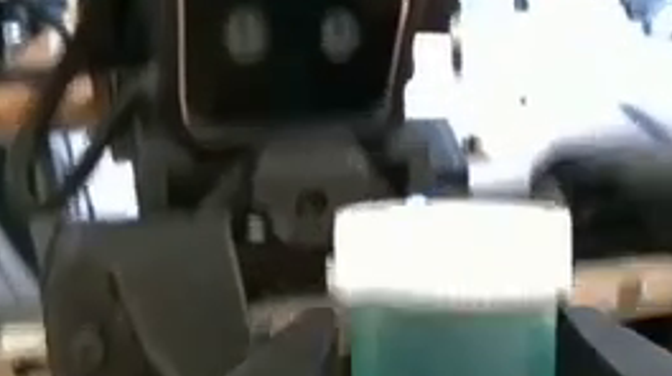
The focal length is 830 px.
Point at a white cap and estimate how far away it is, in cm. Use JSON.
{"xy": [428, 252], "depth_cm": 8.5}
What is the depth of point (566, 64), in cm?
403.1
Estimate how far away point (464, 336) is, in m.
0.084
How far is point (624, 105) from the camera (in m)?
3.395
